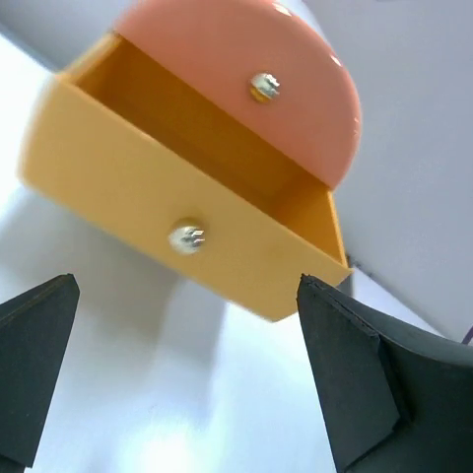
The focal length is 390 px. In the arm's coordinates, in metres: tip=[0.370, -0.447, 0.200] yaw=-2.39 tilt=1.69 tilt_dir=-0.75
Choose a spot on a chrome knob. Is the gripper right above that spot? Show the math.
Chrome knob: at (263, 84)
Going straight down, the gripper lands at: (50, 441)
Offset right in the image ≈ 0.041 m
Offset up in the image ≈ 0.180 m
Image right, in the arm's axes = (cos(yaw), sin(yaw)) = (cos(-2.39), sin(-2.39)) = (-0.731, -0.683)
Image up, in the arm's axes = (-sin(yaw), cos(yaw)) = (0.683, -0.731)
Move = offset right * image right + offset up * image up = 0.041 * (-0.731, -0.683) + 0.180 * (0.683, -0.731) = (0.093, -0.160) m
Target = tip + move = (0.370, -0.447) + (0.093, -0.160) = (0.463, -0.607) m
Distance to move = sqrt(0.093^2 + (-0.160)^2) = 0.185 m
Lined up (within 0.02 m)? 0.185 >= 0.02, so no
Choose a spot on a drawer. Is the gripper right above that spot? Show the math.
Drawer: at (128, 147)
Going straight down, the gripper lands at: (50, 441)
Offset right in the image ≈ -0.030 m (measured parallel to the ground, though from here the point appears right of the landing spot)
Offset up in the image ≈ 0.102 m
Image right, in the arm's axes = (cos(yaw), sin(yaw)) = (cos(-2.39), sin(-2.39)) = (-0.731, -0.683)
Image up, in the arm's axes = (-sin(yaw), cos(yaw)) = (0.683, -0.731)
Move = offset right * image right + offset up * image up = -0.030 * (-0.731, -0.683) + 0.102 * (0.683, -0.731) = (0.092, -0.054) m
Target = tip + move = (0.370, -0.447) + (0.092, -0.054) = (0.462, -0.501) m
Distance to move = sqrt(0.092^2 + (-0.054)^2) = 0.107 m
Lined up (within 0.02 m)? 0.107 >= 0.02, so no
